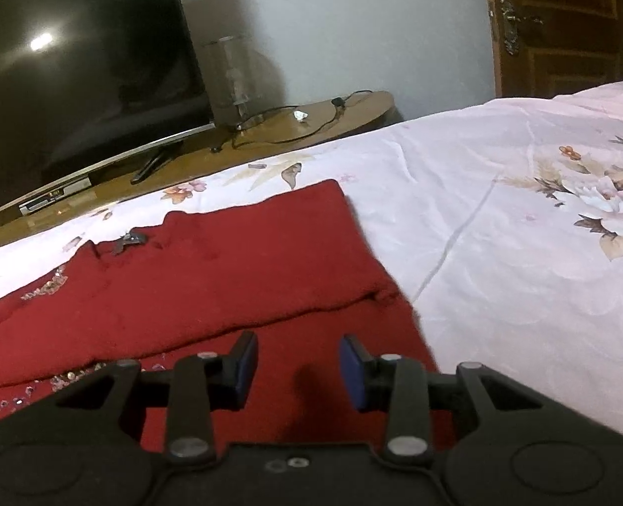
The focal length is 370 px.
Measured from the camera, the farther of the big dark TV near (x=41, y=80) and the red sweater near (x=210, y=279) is the big dark TV.
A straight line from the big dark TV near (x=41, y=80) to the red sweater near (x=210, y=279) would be thirty-four inches long.
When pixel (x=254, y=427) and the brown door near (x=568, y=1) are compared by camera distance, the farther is the brown door near (x=568, y=1).
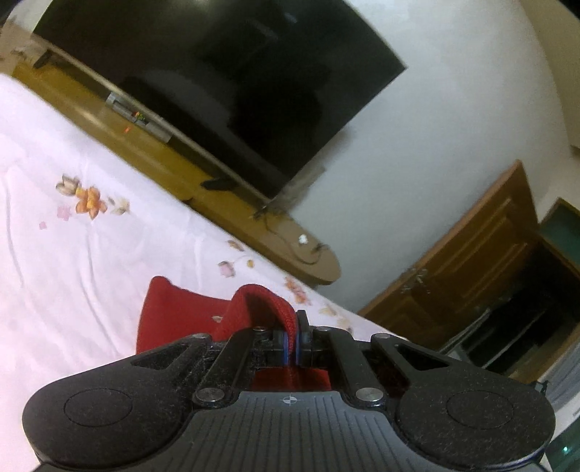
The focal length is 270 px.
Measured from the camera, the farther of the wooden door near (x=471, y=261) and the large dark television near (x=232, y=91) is the wooden door.
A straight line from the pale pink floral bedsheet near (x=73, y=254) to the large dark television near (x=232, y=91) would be twenty-six inches long.
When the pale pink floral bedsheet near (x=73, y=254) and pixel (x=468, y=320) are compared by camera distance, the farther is pixel (x=468, y=320).
